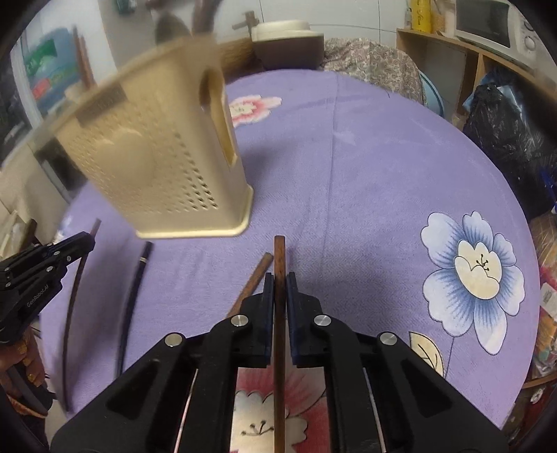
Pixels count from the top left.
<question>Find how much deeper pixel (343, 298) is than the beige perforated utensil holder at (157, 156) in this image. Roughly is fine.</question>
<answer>~1 in.</answer>
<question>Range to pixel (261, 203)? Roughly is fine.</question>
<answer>~8 in.</answer>
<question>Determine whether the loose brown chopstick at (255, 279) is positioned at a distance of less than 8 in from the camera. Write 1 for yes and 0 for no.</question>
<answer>1</answer>
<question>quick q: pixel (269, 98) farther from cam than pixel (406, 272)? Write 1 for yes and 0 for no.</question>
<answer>1</answer>
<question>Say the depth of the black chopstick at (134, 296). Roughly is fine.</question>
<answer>~6 in.</answer>
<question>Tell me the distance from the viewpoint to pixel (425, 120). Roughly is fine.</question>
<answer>~11 in.</answer>
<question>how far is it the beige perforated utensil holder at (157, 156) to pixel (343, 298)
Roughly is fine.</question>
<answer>~6 in.</answer>
